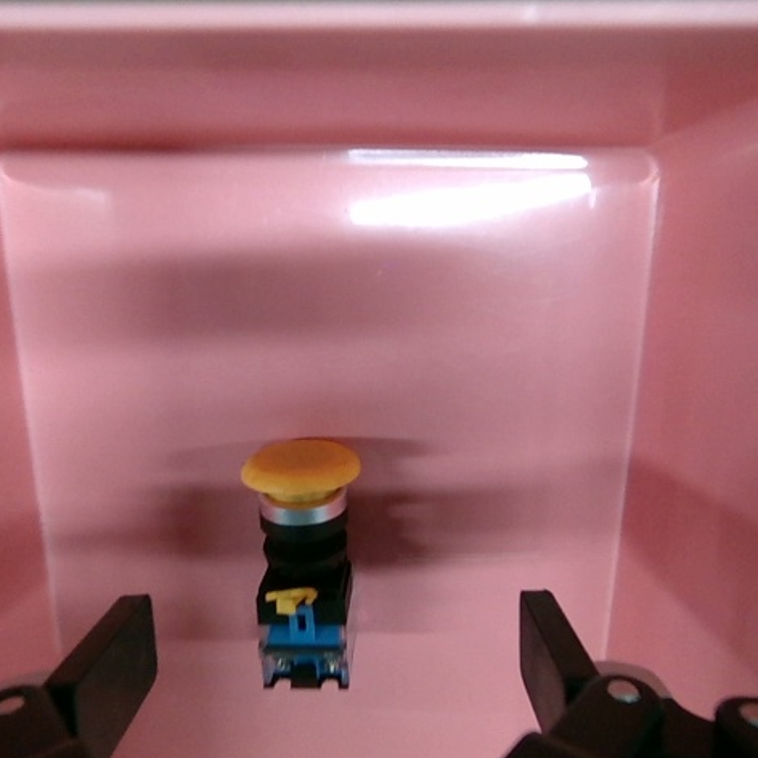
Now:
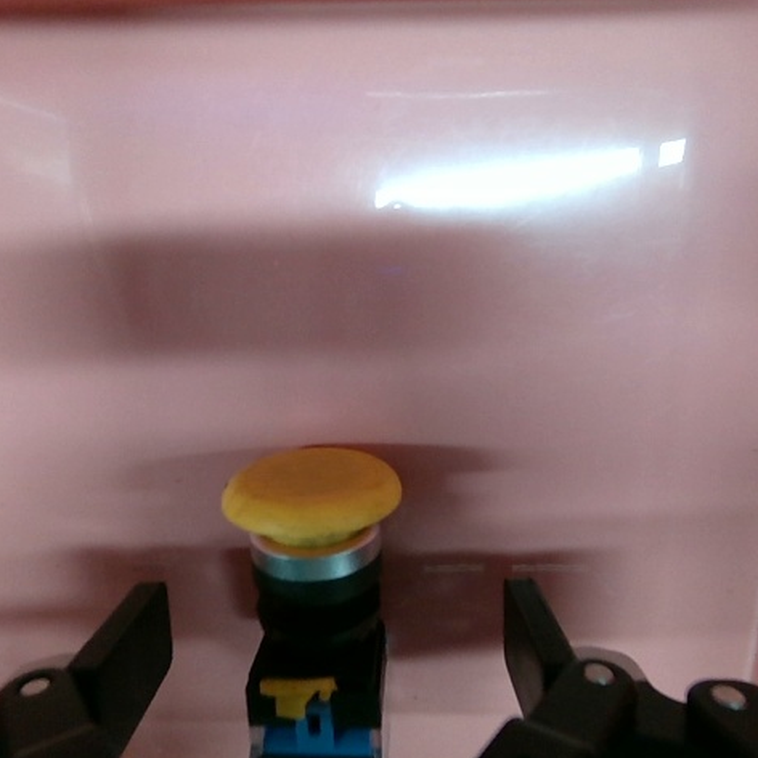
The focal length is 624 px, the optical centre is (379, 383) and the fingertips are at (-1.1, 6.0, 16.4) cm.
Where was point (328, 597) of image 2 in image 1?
[311, 536]
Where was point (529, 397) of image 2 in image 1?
[452, 392]
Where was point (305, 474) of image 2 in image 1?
[296, 456]
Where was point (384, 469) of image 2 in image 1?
[349, 453]
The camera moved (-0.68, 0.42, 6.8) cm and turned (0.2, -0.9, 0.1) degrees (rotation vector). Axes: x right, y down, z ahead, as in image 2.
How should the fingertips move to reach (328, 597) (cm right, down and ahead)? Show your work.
In image 1: (311, 536)
Lens distortion: small
With the camera's turn undone = (311, 536) rotated by (-0.2, 0.9, -0.1) degrees = (321, 538)
Shift in y = 538 - 597 = -59 px
Pixels from centre = 538 - 383 = 155 px
Depth = (focal length * move down - pixels from centre * move ahead) / shift = (624 * 0.42 - 155 * 6.8) / (-59) = (262.08 - 1054) / (-59) = -791.92 / (-59) = 13.4 cm
Right of the camera = (x - centre x) * depth / focal length = (328 - 379) * 13.4 / 624 = -1.1 cm
Down from the camera = (y - centre y) * depth / focal length = (597 - 383) * 13.4 / 624 = 4.6 cm
From the fingertips = (right, down, depth) - fingertips = (-1.1, 4.6, 13.4) - (-1.1, 6.0, 16.4) = (0.0, -1.4, -3.0) cm
Would closing now pinch that exact spot? maybe
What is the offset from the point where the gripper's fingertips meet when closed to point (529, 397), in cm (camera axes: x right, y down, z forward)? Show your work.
In image 1: (452, 392)
Lens distortion: small
With the camera's turn undone = (452, 392) rotated by (-0.2, 0.9, -0.1) degrees = (462, 394)
Shift in x = 462 - 529 = -67 px
Pixels from centre = 462 - 379 = 83 px
Depth = (focal length * move right - pixels from centre * move ahead) / shift = (624 * (-0.68) - 83 * 6.8) / (-67) = (-424.32 - 564.4) / (-67) = -988.72 / (-67) = 14.8 cm
Right of the camera = (x - centre x) * depth / focal length = (529 - 379) * 14.8 / 624 = 3.6 cm
Down from the camera = (y - centre y) * depth / focal length = (397 - 383) * 14.8 / 624 = 0.3 cm
From the fingertips = (right, down, depth) - fingertips = (3.6, 0.3, 14.8) - (-1.1, 6.0, 16.4) = (4.7, -5.7, -1.6) cm
Would closing now pinch that exact spot? no
